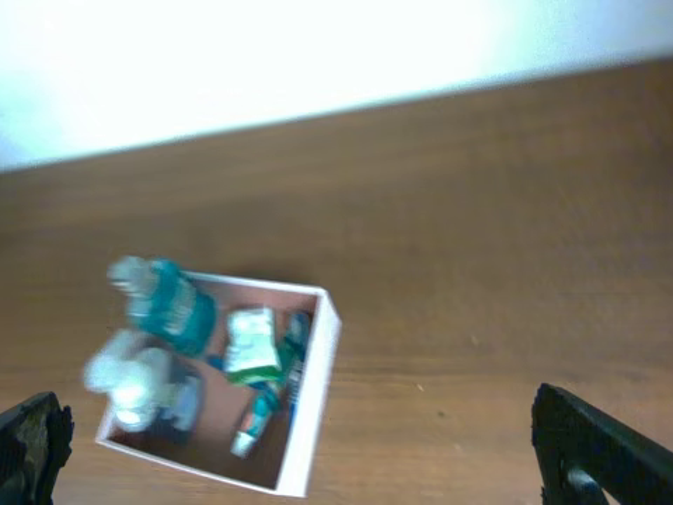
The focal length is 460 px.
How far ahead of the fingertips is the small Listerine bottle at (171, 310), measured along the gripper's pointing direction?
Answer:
About 33.8 centimeters, forward only.
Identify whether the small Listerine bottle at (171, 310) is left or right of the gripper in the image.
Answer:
That's left.
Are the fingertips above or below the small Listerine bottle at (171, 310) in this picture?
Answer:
In the picture, the fingertips are below the small Listerine bottle at (171, 310).
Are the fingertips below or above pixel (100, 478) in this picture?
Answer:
In the picture, the fingertips are above pixel (100, 478).
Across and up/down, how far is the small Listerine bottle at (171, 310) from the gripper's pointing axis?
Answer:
You'd move 11.9 centimeters left and 18.6 centimeters down.
